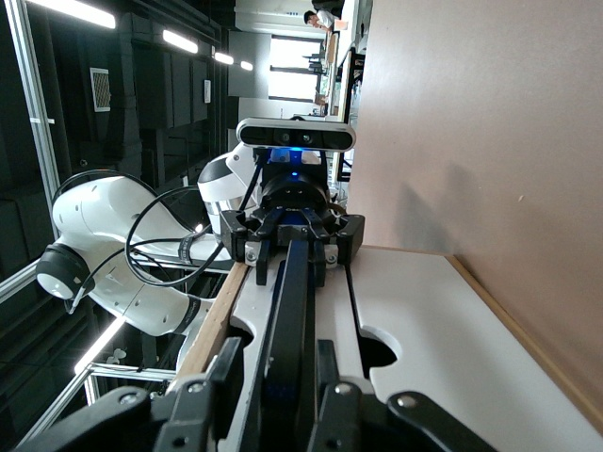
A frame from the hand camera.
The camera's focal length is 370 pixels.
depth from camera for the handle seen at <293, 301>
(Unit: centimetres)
I'd estimate 18.2 cm.

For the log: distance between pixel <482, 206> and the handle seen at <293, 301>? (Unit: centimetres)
Approximately 21.7 cm.

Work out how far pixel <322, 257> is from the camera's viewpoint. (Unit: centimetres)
I'd estimate 26.4 cm.

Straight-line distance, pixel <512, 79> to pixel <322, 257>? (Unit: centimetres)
20.6 cm or so.

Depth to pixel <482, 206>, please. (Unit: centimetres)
Roughly 31.6 cm from the viewpoint.

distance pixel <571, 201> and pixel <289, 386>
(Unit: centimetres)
That's roughly 19.2 cm.

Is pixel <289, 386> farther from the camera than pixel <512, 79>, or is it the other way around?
Pixel <512, 79> is further.

